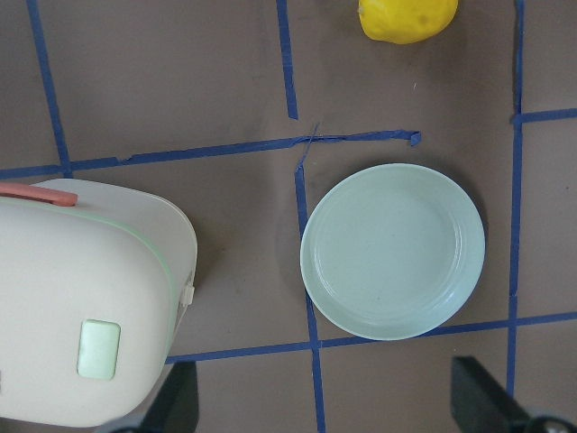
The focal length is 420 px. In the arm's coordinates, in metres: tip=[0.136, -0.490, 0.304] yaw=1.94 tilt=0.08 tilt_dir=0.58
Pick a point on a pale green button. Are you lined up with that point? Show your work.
Pale green button: at (99, 336)
Going straight down, the gripper lands at: (297, 221)
Offset right in the picture ≈ -0.142 m
Offset up in the picture ≈ -0.044 m
Picture right, in the arm's axes = (cos(yaw), sin(yaw)) = (cos(1.94), sin(1.94)) = (-0.361, 0.933)
Picture up, in the arm's axes = (-sin(yaw), cos(yaw)) = (-0.933, -0.361)
Move = offset right × picture right + offset up × picture up = -0.142 × (-0.361, 0.933) + (-0.044) × (-0.933, -0.361) = (0.092, -0.117) m
Goal = tip + move = (0.136, -0.490) + (0.092, -0.117) = (0.228, -0.607) m
Length of the move = √(0.092² + (-0.117)²) = 0.149 m
Lined up (within 0.02 m)? 0.149 ≥ 0.02, so no
